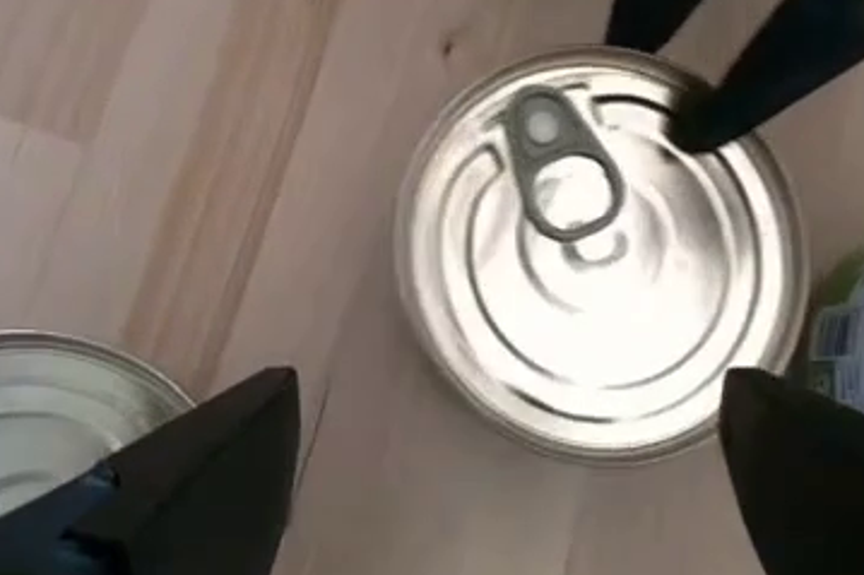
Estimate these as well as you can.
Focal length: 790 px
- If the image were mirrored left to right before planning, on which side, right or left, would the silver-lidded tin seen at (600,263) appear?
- left
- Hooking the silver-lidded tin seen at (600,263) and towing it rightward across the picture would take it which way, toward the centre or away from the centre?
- away from the centre
